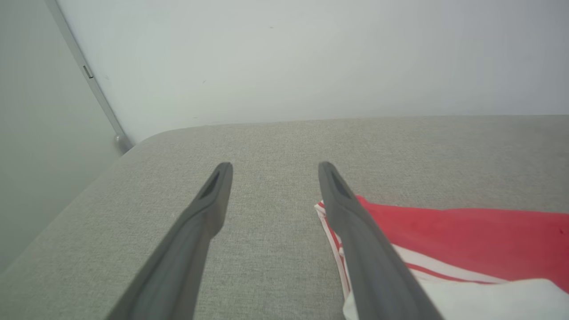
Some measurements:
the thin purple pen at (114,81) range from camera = Not in the image.
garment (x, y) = (466,231)
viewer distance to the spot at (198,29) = 54.5 cm.
